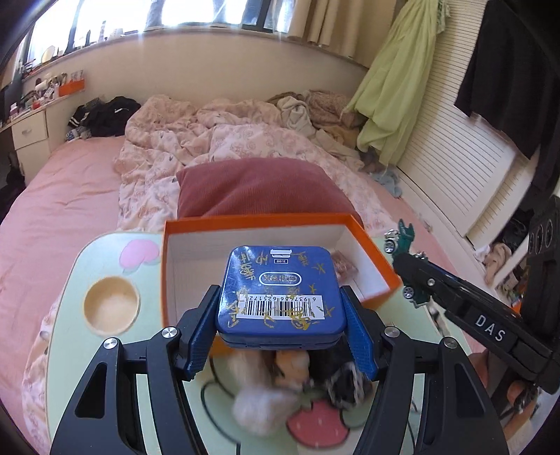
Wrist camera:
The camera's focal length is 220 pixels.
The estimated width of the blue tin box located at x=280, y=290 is 0.059 m.
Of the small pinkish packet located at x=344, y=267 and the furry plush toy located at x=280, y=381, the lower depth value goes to the furry plush toy.
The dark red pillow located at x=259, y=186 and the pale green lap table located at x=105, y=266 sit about 0.263 m from each other.
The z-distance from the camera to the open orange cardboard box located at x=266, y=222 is 0.245 m.
